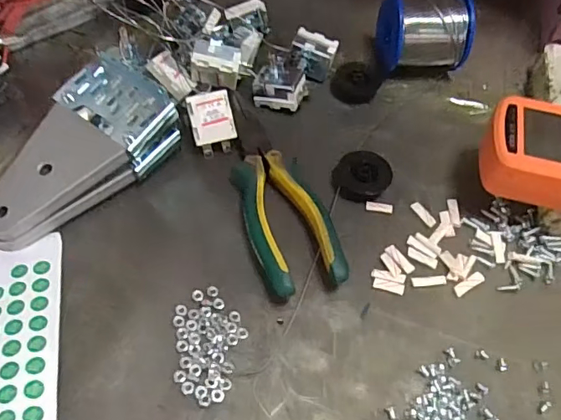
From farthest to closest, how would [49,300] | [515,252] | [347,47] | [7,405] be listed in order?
1. [347,47]
2. [515,252]
3. [49,300]
4. [7,405]

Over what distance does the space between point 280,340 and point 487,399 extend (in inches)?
4.75

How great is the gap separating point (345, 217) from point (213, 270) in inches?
3.87

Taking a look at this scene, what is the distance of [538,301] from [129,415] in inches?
10.12

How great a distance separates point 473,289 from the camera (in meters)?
0.322

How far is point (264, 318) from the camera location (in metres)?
0.305

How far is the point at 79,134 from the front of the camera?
32.8 centimetres

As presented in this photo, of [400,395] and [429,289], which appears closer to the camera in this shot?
[400,395]

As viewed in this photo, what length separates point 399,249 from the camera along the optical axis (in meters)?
0.336

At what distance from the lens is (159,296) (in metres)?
0.305

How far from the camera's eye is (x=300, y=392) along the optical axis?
28.1cm

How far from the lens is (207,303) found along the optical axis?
0.306 metres

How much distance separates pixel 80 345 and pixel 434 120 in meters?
0.312

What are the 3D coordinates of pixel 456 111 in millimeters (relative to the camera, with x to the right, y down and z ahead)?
(148, -82, 420)

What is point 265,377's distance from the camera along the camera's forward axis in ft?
0.932

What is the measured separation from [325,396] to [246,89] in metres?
0.248

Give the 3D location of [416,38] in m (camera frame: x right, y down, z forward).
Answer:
(0.110, -0.139, 0.406)

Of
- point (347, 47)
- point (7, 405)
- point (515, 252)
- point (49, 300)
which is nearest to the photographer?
point (7, 405)

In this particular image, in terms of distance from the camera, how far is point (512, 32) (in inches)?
19.33

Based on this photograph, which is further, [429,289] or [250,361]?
[429,289]

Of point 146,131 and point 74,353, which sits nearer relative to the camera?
point 74,353

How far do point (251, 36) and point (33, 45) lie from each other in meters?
0.196

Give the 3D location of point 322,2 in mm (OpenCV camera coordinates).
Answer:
(42, -205, 497)
